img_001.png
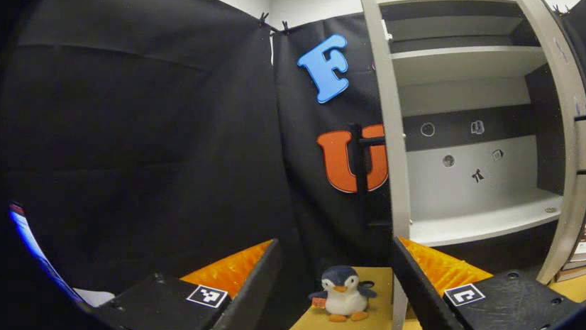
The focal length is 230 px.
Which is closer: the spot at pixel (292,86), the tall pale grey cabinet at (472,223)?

The tall pale grey cabinet at (472,223)

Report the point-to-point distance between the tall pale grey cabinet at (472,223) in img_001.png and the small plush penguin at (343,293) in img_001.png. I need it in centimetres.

42.0 cm

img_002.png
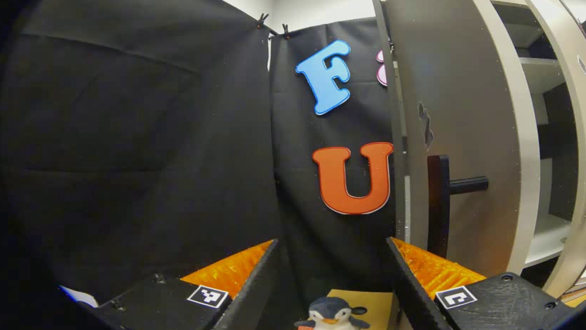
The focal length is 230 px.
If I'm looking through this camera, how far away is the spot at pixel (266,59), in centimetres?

94.0 cm

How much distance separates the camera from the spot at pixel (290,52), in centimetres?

97.0 cm

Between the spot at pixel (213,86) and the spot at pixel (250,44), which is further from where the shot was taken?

The spot at pixel (250,44)

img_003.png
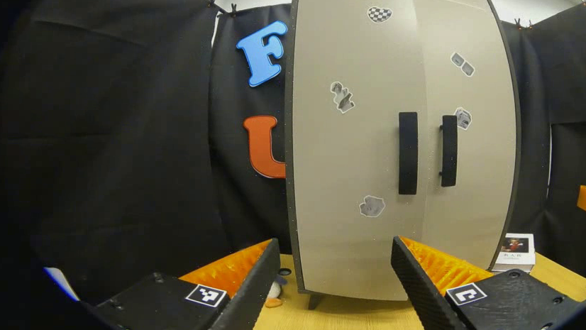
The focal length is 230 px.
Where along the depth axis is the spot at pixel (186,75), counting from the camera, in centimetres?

82.5 cm

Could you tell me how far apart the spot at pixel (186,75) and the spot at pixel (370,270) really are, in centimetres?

99.5 cm

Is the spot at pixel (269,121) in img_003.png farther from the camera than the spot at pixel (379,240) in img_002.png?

Yes

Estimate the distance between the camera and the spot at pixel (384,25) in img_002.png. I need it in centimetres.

30.2 cm

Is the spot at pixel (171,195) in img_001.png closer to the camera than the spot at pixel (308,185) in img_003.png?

No

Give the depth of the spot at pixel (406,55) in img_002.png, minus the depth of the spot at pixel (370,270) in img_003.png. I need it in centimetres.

-13.8 cm

